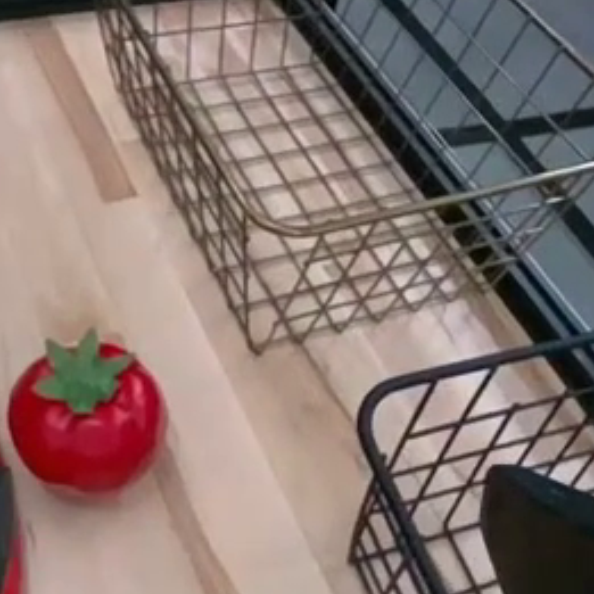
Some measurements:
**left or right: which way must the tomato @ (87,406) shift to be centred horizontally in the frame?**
Right

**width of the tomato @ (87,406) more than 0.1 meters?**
No

